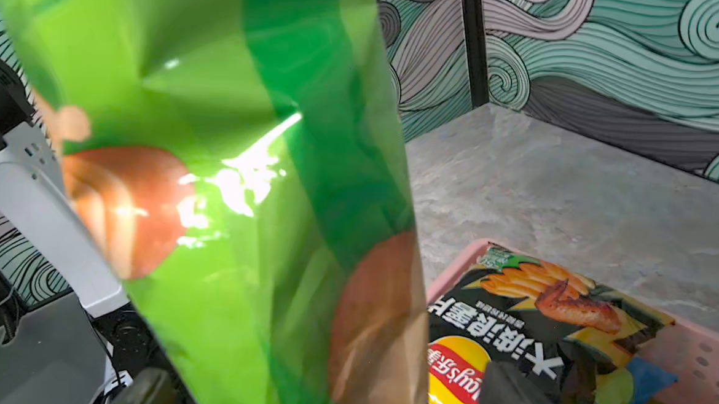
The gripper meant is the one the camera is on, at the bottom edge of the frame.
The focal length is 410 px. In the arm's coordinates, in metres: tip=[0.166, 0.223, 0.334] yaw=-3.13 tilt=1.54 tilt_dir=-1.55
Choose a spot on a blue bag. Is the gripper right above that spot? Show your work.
Blue bag: at (624, 391)
Spot straight below the gripper: (321, 389)
Gap right in the picture ≈ 0.174 m
Gap up in the picture ≈ 0.149 m
Picture right, in the arm's axes = (cos(yaw), sin(yaw)) = (cos(-3.13), sin(-3.13)) = (-1.000, -0.012)
Picture up, in the arm's axes = (-sin(yaw), cos(yaw)) = (0.012, -1.000)
Move = gap right · picture right + gap up · picture up = 0.174 · (-1.000, -0.012) + 0.149 · (0.012, -1.000) = (-0.172, -0.151) m
New position = tip + move = (0.166, 0.223) + (-0.172, -0.151) = (-0.006, 0.072) m
Distance to move = √((-0.172)² + (-0.151)²) = 0.229 m
Lined up (within 0.02 m)? 0.229 ≥ 0.02, so no
